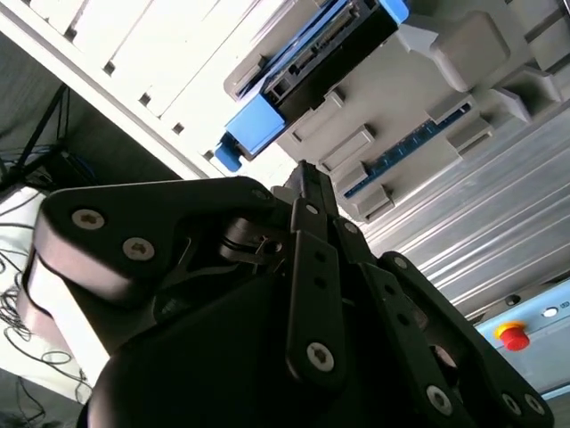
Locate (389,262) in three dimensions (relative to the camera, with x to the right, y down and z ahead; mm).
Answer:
(35, 17, 116)

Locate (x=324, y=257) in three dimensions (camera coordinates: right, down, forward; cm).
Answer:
(1.1, 1.2, 9.7)

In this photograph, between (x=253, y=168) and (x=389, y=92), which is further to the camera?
(x=253, y=168)

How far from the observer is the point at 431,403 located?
6.4cm

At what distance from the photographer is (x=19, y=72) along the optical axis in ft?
3.712

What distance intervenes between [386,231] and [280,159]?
5.91 inches

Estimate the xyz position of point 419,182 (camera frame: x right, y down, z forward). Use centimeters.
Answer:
(14.0, -3.1, 36.5)

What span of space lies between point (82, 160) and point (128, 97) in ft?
3.571

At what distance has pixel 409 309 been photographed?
88 mm

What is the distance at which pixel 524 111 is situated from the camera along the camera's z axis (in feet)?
0.929

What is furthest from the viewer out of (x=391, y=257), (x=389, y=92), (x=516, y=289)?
(x=516, y=289)

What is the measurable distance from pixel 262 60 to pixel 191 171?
0.142 m

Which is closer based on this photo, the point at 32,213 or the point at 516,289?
the point at 516,289

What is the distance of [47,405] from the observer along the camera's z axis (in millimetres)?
1921

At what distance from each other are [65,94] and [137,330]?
1259 millimetres

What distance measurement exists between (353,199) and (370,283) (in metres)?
0.289

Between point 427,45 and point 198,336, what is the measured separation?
0.217 m

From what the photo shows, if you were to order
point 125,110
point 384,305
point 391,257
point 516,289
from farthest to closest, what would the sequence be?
point 516,289 > point 125,110 > point 391,257 > point 384,305

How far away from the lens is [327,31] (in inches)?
6.46

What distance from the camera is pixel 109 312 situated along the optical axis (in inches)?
2.87

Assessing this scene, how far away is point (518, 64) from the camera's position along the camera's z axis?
11.84 inches

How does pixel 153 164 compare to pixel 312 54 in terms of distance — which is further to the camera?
pixel 153 164

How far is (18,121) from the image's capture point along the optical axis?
1221mm
